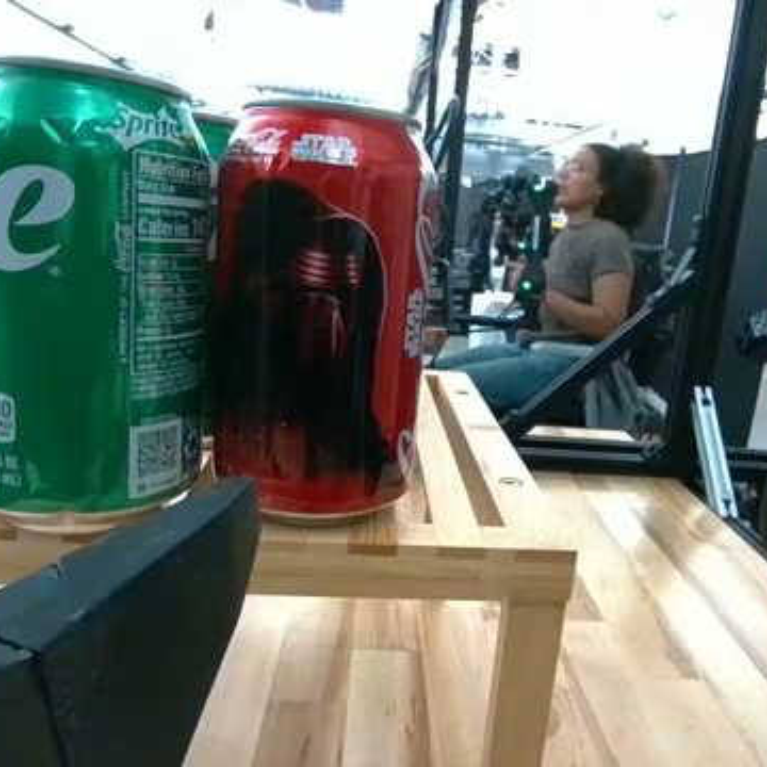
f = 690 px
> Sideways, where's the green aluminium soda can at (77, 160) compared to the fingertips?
left 10.1 cm
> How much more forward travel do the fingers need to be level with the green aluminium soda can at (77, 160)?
7.6 cm
